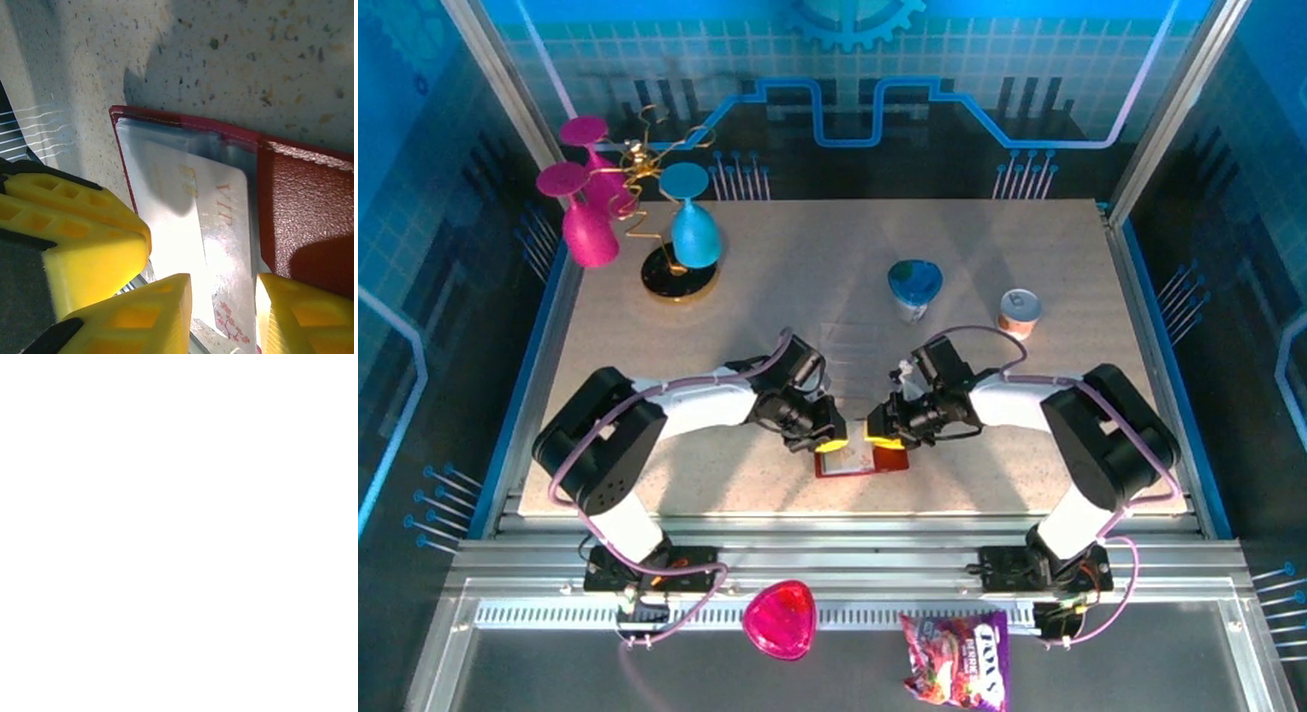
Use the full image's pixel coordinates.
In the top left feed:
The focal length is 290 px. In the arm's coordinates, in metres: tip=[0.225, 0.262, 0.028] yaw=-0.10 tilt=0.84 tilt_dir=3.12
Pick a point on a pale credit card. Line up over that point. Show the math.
Pale credit card: pixel (204, 214)
Where the gripper would land: (246, 270)
Gap right in the picture ~ -0.020 m
Gap up in the picture ~ 0.013 m
Picture right, in the arm's axes = (cos(yaw), sin(yaw)) = (cos(-0.10), sin(-0.10)) = (0.995, -0.100)
Picture up, in the arm's axes = (-sin(yaw), cos(yaw)) = (0.100, 0.995)
Move = gap right * picture right + gap up * picture up = -0.020 * (0.995, -0.100) + 0.013 * (0.100, 0.995) = (-0.019, 0.015) m
Goal = tip + move = (0.225, 0.262) + (-0.019, 0.015) = (0.206, 0.277) m
Length of the move = sqrt((-0.019)**2 + 0.015**2) = 0.024 m
Lined up before moving (within 0.02 m)? 0.024 >= 0.02, so no
